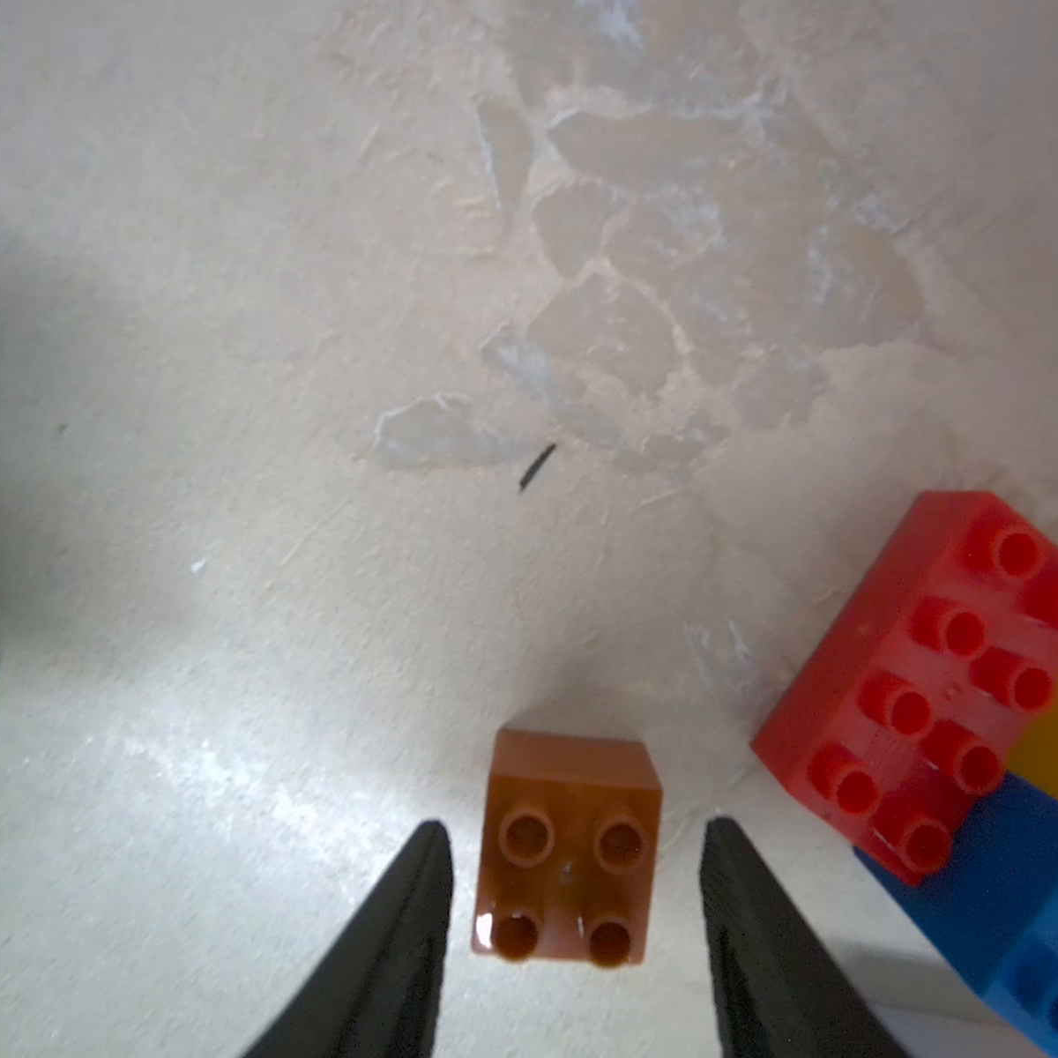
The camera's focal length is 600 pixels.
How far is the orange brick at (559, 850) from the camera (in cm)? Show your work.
Actual size ~ 3.0 cm
Endpoints: (482, 842), (655, 860)
Apparent size = sqrt((655 - 482)**2 + (860 - 842)**2) = 174 px
Depth = focal length * actual size / apparent size = 600 * 3.0 / 174 = 10.3 cm
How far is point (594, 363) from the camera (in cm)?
12.2
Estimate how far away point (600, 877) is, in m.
0.10
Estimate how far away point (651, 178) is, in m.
0.12
